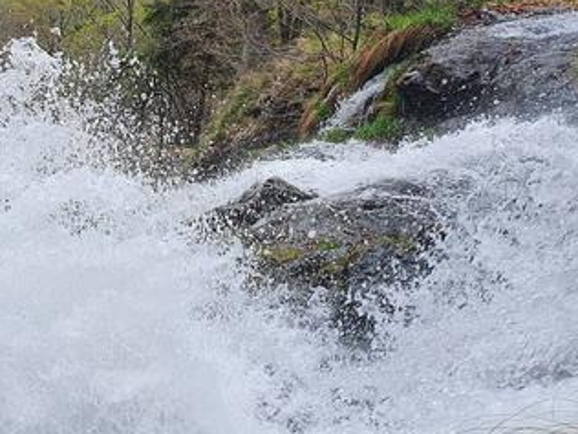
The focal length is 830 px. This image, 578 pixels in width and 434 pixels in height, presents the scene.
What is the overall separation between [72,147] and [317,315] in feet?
13.1

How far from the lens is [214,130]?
17.0m

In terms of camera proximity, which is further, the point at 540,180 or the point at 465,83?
the point at 465,83

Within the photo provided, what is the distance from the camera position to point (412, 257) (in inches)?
232

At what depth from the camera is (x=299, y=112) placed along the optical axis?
14280 millimetres

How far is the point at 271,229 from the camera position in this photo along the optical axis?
22.4ft

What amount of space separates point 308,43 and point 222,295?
11.7m

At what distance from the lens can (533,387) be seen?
4.07 metres

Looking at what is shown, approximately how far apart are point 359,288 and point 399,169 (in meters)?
2.37

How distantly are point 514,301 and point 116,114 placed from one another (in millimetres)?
18493

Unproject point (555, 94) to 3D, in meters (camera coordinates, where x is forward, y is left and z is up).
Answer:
(8.54, -2.58, 1.22)

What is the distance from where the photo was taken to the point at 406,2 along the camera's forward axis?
16126 mm

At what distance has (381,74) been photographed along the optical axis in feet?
37.4

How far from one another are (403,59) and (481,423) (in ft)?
26.5

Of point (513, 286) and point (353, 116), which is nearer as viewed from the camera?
point (513, 286)

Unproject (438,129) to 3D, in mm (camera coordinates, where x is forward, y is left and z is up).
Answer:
(9417, -1614, 980)

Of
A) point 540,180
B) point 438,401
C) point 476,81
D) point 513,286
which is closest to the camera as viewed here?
point 438,401

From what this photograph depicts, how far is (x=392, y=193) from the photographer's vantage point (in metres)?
7.08

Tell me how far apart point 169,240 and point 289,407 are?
217cm

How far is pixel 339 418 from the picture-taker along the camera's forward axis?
4.42 metres

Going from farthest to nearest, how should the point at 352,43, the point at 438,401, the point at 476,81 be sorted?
the point at 352,43
the point at 476,81
the point at 438,401

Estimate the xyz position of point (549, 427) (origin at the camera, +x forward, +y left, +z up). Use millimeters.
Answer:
(3512, -1018, -832)

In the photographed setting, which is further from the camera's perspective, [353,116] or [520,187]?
[353,116]
